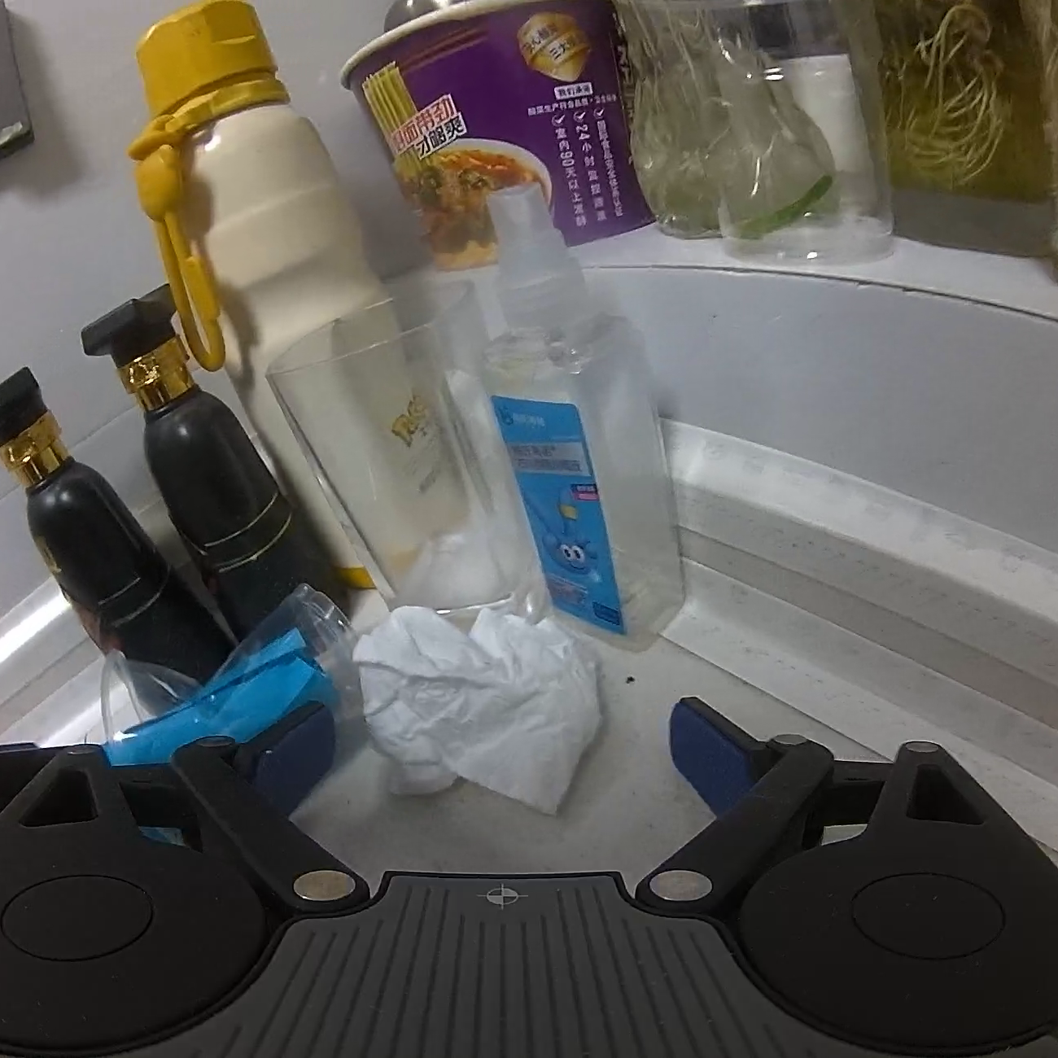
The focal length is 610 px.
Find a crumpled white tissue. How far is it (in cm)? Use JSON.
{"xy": [487, 707], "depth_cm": 15.3}
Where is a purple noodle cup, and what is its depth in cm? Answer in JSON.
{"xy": [502, 121], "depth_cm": 17.3}
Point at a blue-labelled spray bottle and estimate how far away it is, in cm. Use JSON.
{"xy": [566, 488], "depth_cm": 16.3}
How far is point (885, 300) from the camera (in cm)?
10.3
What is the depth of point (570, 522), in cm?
17.1
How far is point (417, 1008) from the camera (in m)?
0.040
